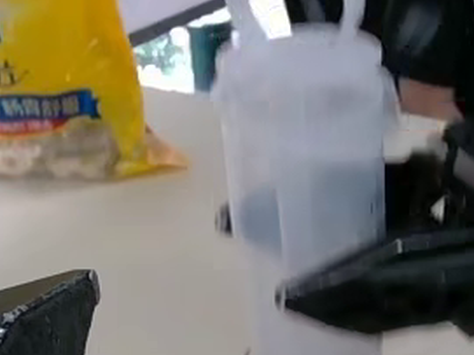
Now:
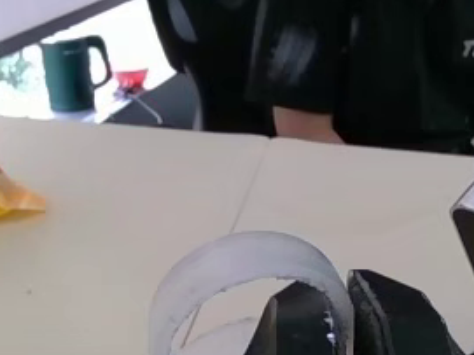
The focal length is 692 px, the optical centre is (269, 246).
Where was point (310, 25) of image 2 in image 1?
[436, 1]
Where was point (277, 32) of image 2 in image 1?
[404, 9]
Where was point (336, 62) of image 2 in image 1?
[459, 44]
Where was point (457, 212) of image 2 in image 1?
moved
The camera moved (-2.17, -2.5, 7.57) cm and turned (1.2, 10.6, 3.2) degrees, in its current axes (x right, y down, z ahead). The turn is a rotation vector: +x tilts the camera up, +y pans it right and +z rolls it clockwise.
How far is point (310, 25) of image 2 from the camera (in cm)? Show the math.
Same point in image 1: (436, 1)
Lens distortion: small
Corrected for the turn = (436, 1) rotated by (-1.2, -10.6, -3.2) degrees = (291, 18)
Parallax in x = 291 - 310 = -19 px
Pixels from centre = 291 - 269 = 22 px
Depth = (focal length * move right - pixels from centre * move ahead) / parallax = (692 * (-2.17) - 22 * 7.57) / (-19) = (-1501.64 - 166.54) / (-19) = -1668.18 / (-19) = 87.8 cm
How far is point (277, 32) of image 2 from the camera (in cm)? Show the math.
Same point in image 1: (404, 9)
Lens distortion: small
Corrected for the turn = (404, 9) rotated by (-1.2, -10.6, -3.2) degrees = (261, 25)
Parallax in x = 261 - 277 = -16 px
Pixels from centre = 261 - 269 = -8 px
Depth = (focal length * move right - pixels from centre * move ahead) / parallax = (692 * (-2.17) - (-8) * 7.57) / (-16) = (-1501.64 - (-60.56)) / (-16) = -1441.08 / (-16) = 90.1 cm
